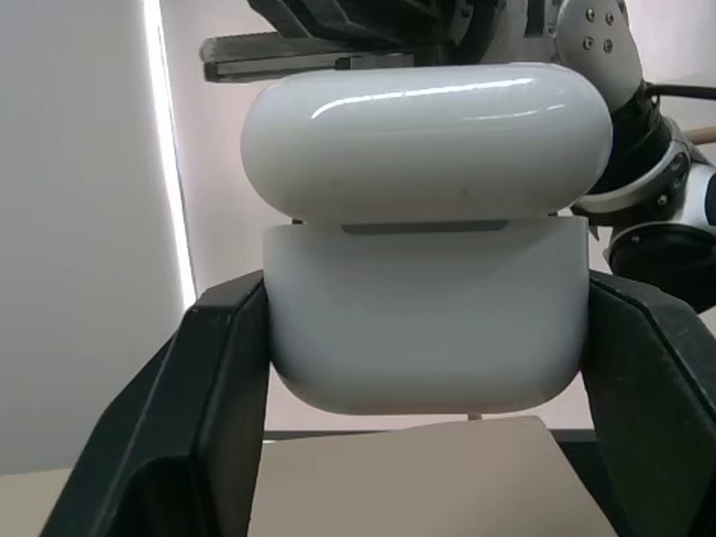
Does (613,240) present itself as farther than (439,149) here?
Yes

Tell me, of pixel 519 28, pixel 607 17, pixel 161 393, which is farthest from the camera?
pixel 607 17

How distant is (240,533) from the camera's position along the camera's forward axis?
0.075 meters

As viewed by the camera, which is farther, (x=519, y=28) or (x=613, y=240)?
(x=613, y=240)

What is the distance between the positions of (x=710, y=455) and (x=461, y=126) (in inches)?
1.82

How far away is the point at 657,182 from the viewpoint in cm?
30.2

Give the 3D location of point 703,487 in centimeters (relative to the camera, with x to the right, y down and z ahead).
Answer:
(3.6, 2.3, 6.1)

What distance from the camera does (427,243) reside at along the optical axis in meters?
0.088

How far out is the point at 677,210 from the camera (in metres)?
0.309

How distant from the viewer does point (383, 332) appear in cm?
9.0

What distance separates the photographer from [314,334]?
91 millimetres

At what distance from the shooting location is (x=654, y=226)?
314 millimetres

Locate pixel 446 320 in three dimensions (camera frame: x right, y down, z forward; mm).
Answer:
(13, 8, 89)

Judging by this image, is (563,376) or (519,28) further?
(519,28)

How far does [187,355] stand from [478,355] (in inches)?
1.63

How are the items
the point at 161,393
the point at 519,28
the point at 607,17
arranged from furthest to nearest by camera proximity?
the point at 607,17 > the point at 519,28 > the point at 161,393

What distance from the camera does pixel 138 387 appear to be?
0.224 feet

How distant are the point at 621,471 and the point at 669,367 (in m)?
0.019

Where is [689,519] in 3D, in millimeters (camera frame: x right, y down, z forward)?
(36, 27, 63)

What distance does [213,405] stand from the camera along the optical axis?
66 mm
